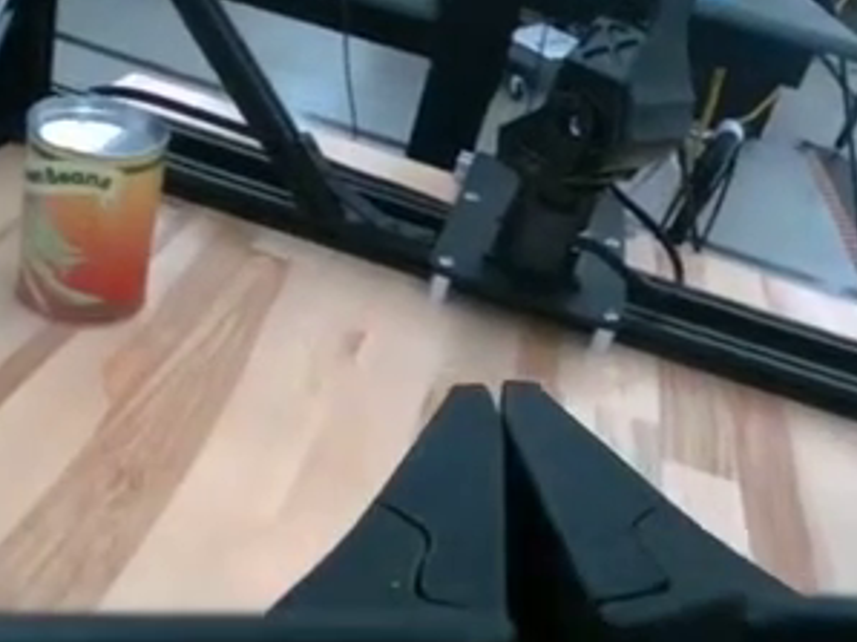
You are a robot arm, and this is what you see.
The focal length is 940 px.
How long is the can seen at (96, 136) in centimetres? Leave out the unit.
11.1
Give me the range from the camera to the can seen at (96, 136). Report lengths in centimetres. Leave out the unit.
44.9
Could you tell me the width of the can seen at (96, 136) in centimetres? Leave out the unit.
6.3
